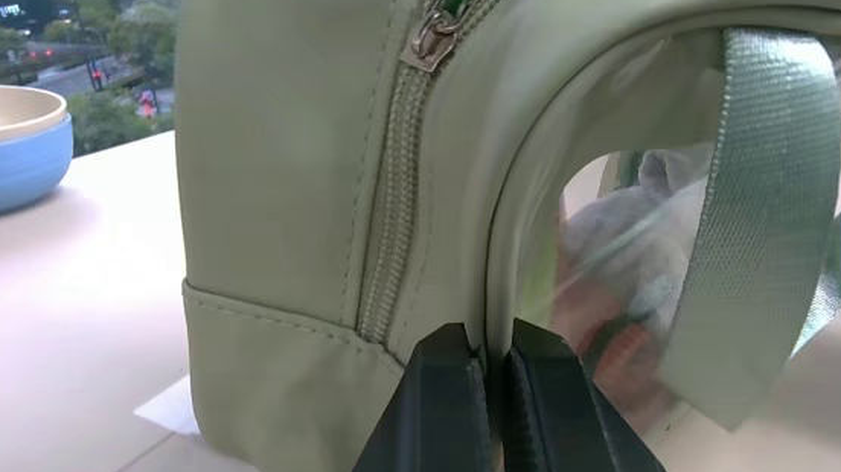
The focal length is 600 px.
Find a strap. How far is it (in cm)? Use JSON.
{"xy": [751, 220], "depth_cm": 8.3}
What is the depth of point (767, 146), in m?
0.08
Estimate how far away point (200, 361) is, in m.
0.16
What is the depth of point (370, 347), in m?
0.13
